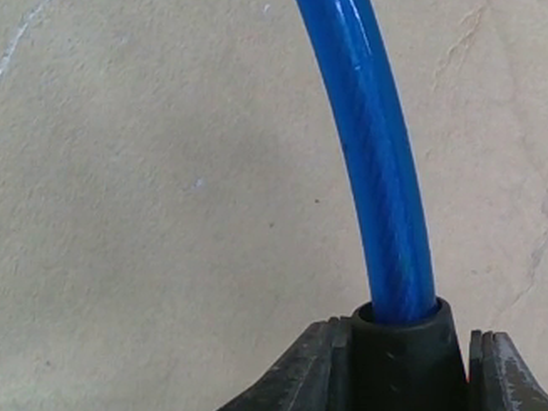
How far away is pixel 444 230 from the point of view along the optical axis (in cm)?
26.6

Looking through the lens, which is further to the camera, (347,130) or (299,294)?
(299,294)

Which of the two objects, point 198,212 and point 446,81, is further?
point 446,81

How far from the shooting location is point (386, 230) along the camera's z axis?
12.8 centimetres

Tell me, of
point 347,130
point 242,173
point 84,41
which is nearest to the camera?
point 347,130

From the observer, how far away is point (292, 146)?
0.771 ft

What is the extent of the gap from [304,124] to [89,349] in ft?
0.298

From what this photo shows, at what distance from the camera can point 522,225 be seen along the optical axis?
0.940 ft

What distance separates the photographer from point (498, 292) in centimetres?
28.1

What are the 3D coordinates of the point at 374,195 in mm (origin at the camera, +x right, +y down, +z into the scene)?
(18, -2, 127)

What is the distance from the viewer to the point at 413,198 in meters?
0.129

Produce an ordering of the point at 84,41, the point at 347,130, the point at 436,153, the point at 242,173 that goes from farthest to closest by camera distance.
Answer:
the point at 436,153
the point at 242,173
the point at 84,41
the point at 347,130

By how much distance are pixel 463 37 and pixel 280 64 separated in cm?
7.9

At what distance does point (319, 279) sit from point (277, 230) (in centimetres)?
2.2

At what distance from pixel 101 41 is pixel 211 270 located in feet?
0.230

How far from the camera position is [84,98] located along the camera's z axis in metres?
0.206

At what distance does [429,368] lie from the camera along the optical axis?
0.423 ft

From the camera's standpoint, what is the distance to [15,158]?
19.9 cm

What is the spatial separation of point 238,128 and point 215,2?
0.037m

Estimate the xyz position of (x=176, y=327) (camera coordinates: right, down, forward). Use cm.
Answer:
(-2.6, 3.5, 22.0)

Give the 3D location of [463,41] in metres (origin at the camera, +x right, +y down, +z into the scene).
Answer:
(0.071, -0.063, 0.267)

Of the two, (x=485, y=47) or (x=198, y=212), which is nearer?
(x=198, y=212)
